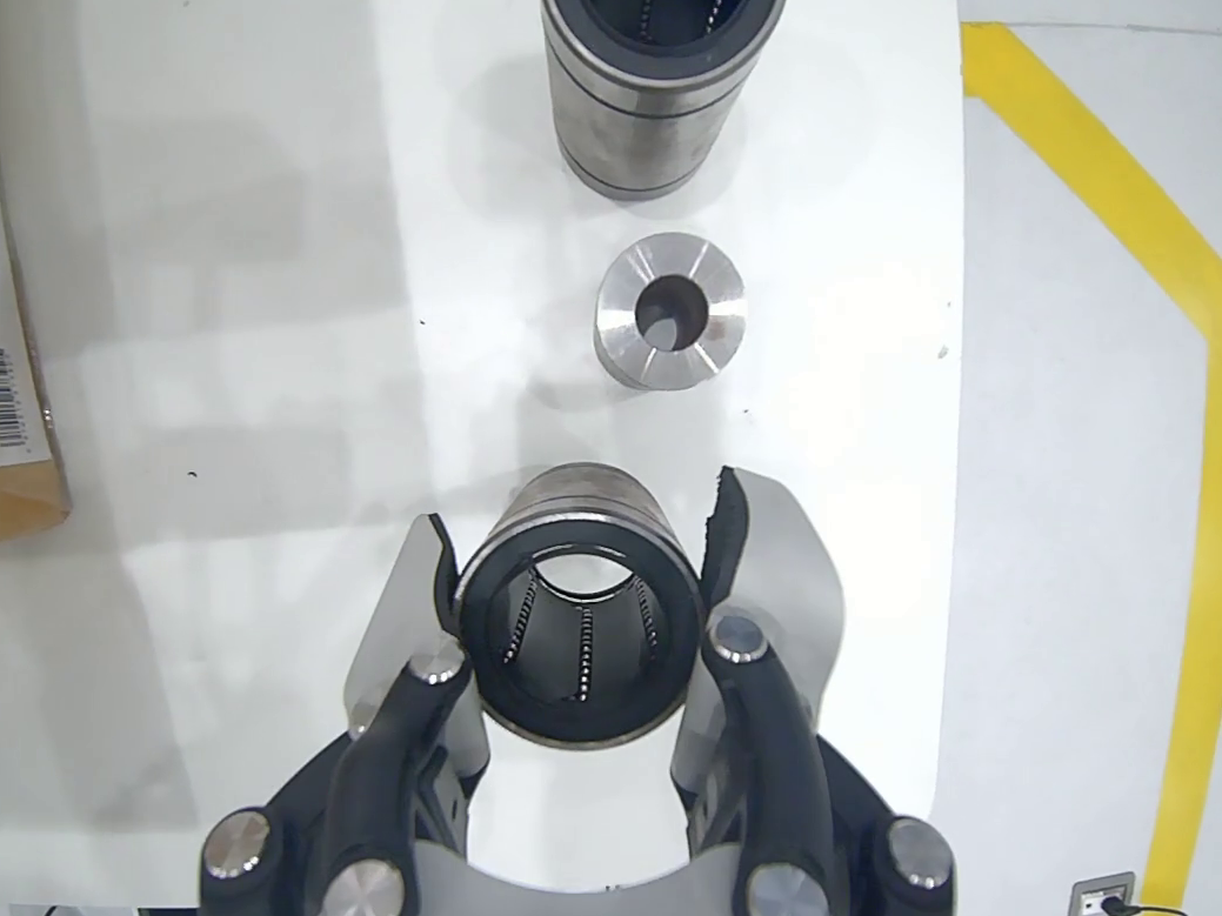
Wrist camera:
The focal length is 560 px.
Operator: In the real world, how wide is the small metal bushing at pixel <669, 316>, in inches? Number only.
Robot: 1.5
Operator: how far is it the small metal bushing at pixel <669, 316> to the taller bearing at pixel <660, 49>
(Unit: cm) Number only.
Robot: 5.5
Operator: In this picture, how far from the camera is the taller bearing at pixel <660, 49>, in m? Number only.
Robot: 0.110
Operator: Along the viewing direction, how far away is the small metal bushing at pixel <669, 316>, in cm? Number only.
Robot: 14.3
